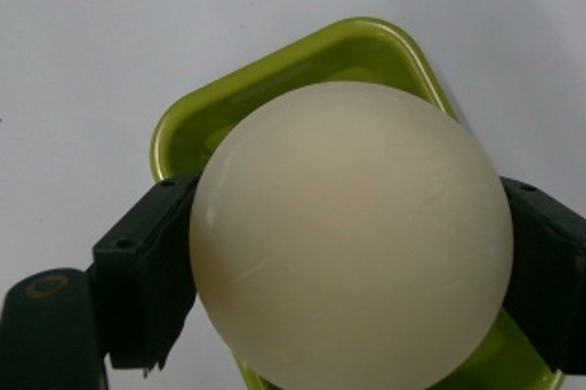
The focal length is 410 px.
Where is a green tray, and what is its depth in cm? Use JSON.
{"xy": [363, 51], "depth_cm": 13.1}
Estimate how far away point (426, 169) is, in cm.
7.4
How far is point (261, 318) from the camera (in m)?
0.076
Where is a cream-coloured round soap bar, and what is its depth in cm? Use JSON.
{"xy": [352, 233], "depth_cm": 7.3}
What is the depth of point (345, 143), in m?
0.074
